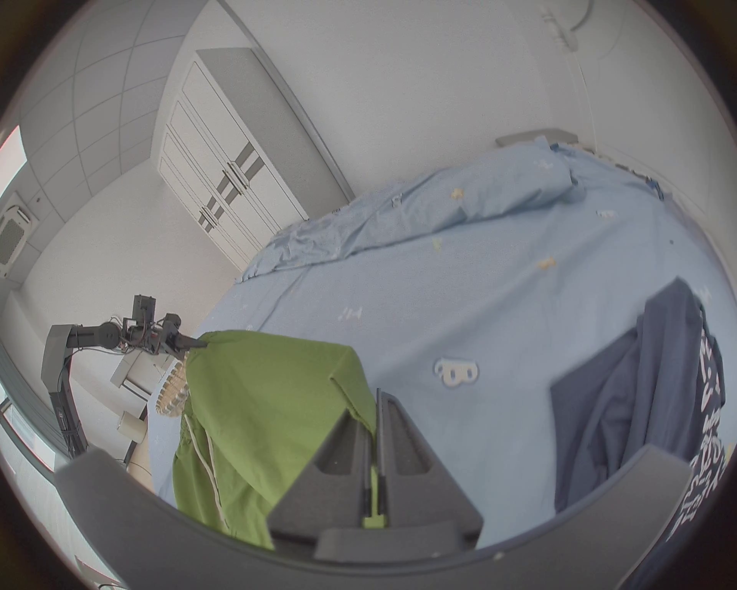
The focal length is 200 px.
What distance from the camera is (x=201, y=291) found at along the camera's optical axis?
2.148 m

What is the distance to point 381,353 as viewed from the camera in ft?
0.921

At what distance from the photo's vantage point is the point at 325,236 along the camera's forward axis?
0.648 meters

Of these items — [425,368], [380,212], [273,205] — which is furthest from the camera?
[273,205]

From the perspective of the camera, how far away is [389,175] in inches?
53.00

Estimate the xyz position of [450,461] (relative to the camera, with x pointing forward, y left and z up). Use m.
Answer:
(0.147, -0.079, -0.158)

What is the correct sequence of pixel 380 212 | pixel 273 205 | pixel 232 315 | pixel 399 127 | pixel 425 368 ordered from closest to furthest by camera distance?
pixel 425 368 → pixel 380 212 → pixel 232 315 → pixel 399 127 → pixel 273 205

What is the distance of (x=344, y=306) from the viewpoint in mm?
406

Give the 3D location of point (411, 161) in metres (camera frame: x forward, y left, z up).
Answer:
(1.208, -0.308, 0.936)

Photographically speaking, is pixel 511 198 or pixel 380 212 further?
pixel 380 212

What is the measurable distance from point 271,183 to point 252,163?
0.649ft

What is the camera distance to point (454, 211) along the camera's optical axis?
0.401m

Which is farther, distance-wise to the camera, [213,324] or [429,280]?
[213,324]

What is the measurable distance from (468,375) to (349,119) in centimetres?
162.9

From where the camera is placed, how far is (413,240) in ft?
1.511

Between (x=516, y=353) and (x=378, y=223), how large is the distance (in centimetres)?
45.0

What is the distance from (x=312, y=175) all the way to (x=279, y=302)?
3.783 feet

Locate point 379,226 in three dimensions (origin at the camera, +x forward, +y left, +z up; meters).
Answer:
(0.518, -0.031, 0.185)

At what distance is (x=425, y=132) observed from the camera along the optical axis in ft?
3.385

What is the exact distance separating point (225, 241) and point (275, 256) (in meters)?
1.560

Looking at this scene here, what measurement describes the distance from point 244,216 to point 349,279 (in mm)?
1540

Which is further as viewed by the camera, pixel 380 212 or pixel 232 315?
pixel 232 315

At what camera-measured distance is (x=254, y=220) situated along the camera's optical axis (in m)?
1.453
